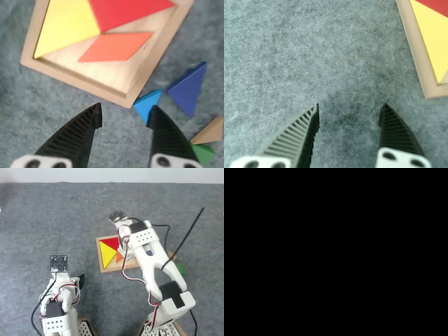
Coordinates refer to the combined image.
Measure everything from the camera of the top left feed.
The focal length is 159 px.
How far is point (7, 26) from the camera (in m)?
0.162
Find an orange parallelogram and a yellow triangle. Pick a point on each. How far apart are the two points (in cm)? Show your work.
Orange parallelogram: pixel (113, 46), depth ≈ 15.7 cm
Yellow triangle: pixel (66, 24), depth ≈ 14.9 cm
Offset in the image plane ≈ 4.8 cm
Depth offset = 15.7 - 14.9 = 0.8 cm
Distance = √(offset in the image plane² + depth offset²) = √(4.8² + 0.8²) = 4.9 cm
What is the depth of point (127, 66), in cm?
16.6
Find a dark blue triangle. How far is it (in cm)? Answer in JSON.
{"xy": [189, 88], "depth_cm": 16.8}
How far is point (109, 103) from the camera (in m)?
0.185
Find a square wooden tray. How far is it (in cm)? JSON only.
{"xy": [115, 89], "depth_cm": 17.4}
